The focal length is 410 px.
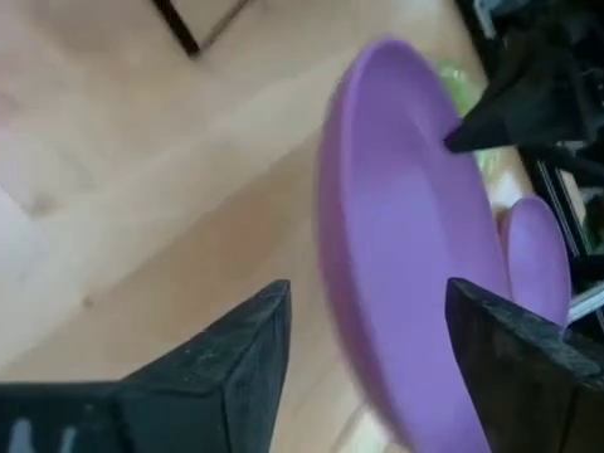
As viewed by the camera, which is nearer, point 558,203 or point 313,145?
point 313,145

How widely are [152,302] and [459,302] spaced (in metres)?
0.184

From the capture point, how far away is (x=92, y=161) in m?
0.223

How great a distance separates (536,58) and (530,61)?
12mm

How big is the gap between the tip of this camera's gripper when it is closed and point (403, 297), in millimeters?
79

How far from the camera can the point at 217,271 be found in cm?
25.7

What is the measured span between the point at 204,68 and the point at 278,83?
59 mm

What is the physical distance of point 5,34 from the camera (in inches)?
8.20

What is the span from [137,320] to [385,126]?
0.544 feet

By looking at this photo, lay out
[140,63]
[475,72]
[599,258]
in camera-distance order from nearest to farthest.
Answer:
[140,63]
[475,72]
[599,258]

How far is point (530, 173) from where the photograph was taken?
573mm

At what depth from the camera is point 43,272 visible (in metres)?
0.203

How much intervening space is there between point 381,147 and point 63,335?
0.586 feet

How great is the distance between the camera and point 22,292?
0.645 ft

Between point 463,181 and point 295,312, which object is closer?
point 463,181

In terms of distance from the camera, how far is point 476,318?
0.275 ft

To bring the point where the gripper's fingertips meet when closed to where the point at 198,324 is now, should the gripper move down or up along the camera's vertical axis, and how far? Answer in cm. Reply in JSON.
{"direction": "down", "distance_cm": 3.7}

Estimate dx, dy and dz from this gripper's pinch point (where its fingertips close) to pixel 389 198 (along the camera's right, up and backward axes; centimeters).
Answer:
(2.4, 3.4, -8.9)

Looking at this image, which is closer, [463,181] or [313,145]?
[463,181]

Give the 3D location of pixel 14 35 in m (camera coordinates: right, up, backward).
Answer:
(-0.140, 0.093, -0.210)

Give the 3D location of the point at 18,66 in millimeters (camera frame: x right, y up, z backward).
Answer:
(-138, 78, -209)

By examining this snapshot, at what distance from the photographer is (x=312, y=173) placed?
317 millimetres

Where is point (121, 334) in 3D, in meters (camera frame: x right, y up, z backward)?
(-0.093, -0.056, -0.219)

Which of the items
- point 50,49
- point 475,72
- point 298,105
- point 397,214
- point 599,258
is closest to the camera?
point 397,214

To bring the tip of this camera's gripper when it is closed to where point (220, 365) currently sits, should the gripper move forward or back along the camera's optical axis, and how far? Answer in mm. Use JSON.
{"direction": "back", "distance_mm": 45}

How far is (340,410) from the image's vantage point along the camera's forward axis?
11.84 inches

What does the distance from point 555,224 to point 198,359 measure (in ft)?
2.033
